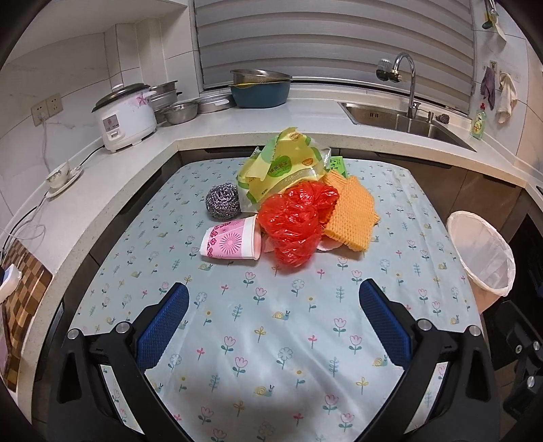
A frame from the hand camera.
If I flick the rice cooker sideways toward whichever left-or-right border of the image is closest, does it go left or right?
left
Should I advise someone starting from the pink paper cup to search to the right in the image for the rice cooker?
no
